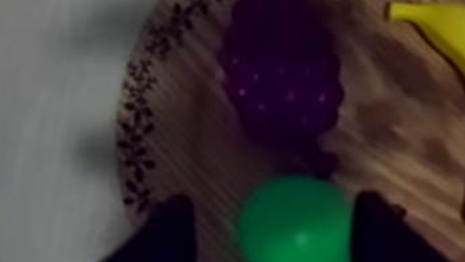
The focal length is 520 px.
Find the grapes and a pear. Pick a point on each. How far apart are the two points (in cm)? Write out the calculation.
Grapes: at (282, 68), depth ≈ 26.8 cm
Pear: at (298, 229), depth ≈ 25.6 cm
Offset in the image plane ≈ 8.1 cm
Depth offset = 26.8 − 25.6 = 1.2 cm
Straight-line distance = √(offset in the image plane² + depth offset²) = √(8.1² + 1.2²) = 8.2 cm
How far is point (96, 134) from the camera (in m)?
0.32
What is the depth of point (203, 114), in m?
0.32
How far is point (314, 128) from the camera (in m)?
0.27
